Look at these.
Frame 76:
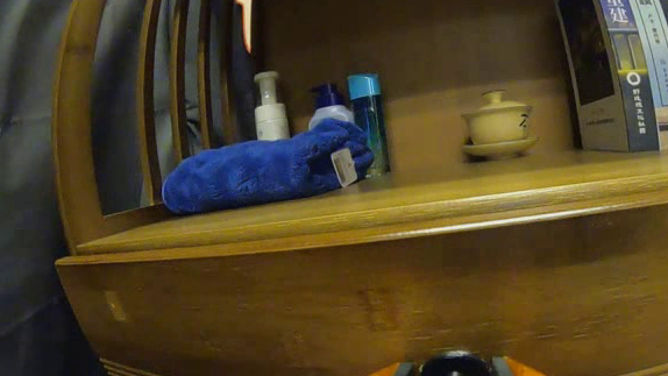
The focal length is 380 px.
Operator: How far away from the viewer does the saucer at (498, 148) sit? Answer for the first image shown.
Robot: approx. 15in
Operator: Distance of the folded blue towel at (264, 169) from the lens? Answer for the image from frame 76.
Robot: approx. 12in
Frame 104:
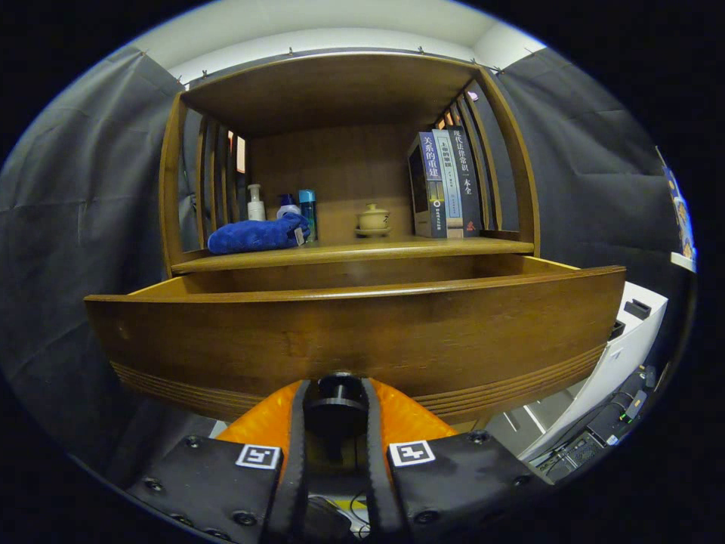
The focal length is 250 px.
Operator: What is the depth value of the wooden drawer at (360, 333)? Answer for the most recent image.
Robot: approx. 5in
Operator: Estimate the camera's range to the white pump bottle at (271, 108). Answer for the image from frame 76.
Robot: approx. 20in
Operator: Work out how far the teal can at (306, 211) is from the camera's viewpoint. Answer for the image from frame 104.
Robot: approx. 23in
